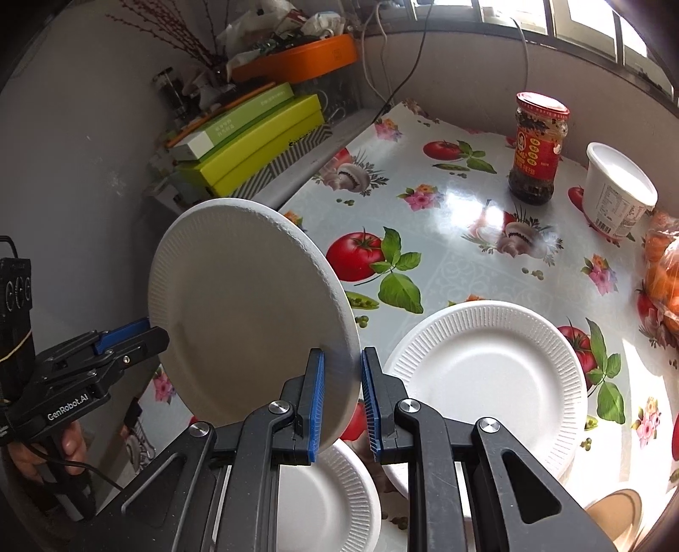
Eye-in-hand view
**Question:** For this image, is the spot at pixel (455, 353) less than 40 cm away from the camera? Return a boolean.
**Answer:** True

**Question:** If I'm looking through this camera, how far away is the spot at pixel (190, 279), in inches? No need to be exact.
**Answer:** It's 6 in away.

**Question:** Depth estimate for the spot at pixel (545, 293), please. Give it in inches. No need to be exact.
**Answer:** Somewhere near 8 in.

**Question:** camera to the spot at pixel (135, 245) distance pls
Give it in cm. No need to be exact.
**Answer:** About 77 cm.

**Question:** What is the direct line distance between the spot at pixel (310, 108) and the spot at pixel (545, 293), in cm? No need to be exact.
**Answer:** About 50 cm apart.

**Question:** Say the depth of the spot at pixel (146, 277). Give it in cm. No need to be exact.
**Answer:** It's roughly 85 cm from the lens.

